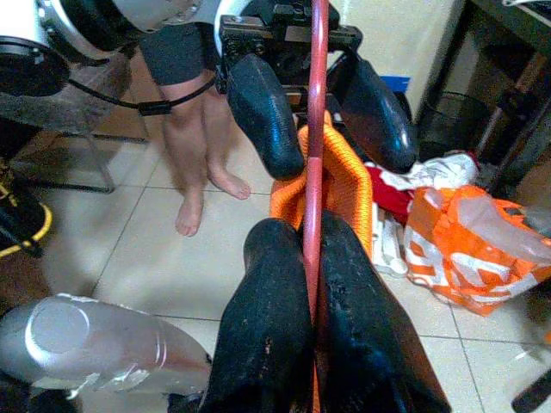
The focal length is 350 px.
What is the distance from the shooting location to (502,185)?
101.1cm

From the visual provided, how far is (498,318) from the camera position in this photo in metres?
0.98

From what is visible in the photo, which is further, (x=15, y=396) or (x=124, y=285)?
(x=124, y=285)

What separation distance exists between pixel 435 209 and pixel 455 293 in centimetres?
25.8

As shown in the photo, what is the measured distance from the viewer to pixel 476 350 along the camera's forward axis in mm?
919

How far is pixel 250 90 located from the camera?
124mm

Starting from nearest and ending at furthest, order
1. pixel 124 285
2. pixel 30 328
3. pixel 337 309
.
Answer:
pixel 337 309 → pixel 30 328 → pixel 124 285

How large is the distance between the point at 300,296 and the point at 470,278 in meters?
0.98

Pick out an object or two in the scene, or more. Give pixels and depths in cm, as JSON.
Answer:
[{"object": "orange bag", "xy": [473, 249], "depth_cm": 84.7}]

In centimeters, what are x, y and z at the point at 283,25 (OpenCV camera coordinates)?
(0.5, -8.1, 15.7)

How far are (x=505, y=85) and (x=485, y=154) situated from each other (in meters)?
0.25

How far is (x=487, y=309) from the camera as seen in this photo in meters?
0.95

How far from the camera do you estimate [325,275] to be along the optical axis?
0.233 ft

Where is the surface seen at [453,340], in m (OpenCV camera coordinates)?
(0.494, 0.371, 0.937)

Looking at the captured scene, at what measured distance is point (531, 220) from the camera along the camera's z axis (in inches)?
39.92

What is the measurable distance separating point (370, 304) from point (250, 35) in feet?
0.44

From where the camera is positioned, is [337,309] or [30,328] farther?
[30,328]

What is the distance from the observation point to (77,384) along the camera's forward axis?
0.35m
